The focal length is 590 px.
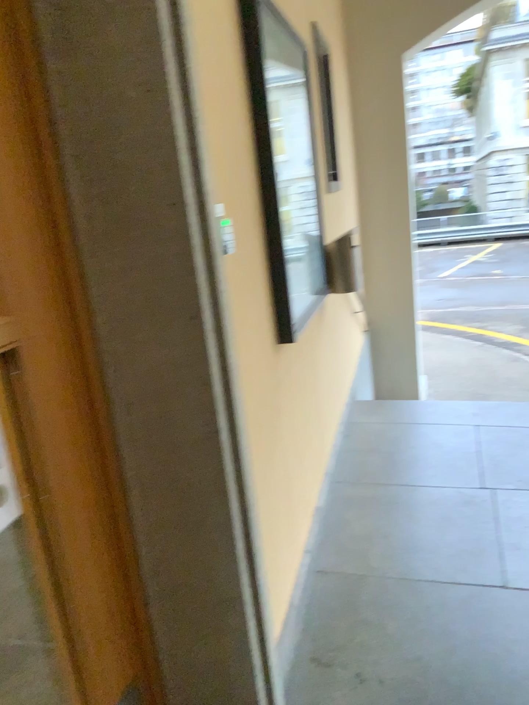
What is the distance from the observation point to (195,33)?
1155 mm

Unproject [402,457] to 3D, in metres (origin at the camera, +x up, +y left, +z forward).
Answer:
(-0.57, -0.71, 3.00)

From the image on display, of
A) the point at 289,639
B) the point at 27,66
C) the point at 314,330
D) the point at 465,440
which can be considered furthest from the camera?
the point at 465,440

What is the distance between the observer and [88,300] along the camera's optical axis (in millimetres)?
1216

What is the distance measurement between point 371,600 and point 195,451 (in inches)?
41.9

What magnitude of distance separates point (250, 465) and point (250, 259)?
0.59 meters

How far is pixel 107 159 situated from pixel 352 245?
203cm

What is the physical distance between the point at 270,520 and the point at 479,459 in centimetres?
156

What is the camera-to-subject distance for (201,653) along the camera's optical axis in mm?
1448

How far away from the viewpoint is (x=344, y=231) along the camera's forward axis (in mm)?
2971

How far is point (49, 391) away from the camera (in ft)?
3.65

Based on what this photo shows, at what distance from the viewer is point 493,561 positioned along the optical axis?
83.7 inches

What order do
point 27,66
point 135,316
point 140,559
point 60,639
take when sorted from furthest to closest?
point 60,639
point 140,559
point 135,316
point 27,66

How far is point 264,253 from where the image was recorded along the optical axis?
1807 mm

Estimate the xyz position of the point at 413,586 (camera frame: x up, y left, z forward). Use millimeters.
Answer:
(-840, -521, 2039)

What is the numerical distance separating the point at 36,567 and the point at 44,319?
1.80ft

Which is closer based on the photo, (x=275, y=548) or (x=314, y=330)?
(x=275, y=548)

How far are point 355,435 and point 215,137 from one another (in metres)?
2.30

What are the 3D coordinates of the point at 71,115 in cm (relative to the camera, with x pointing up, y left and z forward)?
(44, 37, 113)

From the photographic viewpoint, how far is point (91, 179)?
1164 millimetres

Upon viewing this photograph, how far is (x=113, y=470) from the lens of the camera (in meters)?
1.31

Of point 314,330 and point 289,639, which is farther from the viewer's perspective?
point 314,330

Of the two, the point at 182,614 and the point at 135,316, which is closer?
the point at 135,316
